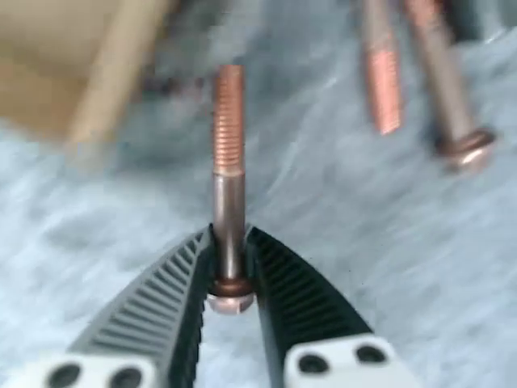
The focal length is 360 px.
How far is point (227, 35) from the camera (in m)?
0.112
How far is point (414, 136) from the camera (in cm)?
12.6
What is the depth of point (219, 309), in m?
0.119
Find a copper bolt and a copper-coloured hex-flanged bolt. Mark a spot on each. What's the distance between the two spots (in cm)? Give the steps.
Copper bolt: at (377, 31), depth ≈ 11.1 cm
Copper-coloured hex-flanged bolt: at (232, 291), depth ≈ 11.7 cm
Gap across the image ≈ 9.2 cm
Depth gap = 11.7 − 11.1 = 0.6 cm
Total distance = √(gap across the image² + depth gap²) = √(9.2² + 0.6²) = 9.2 cm
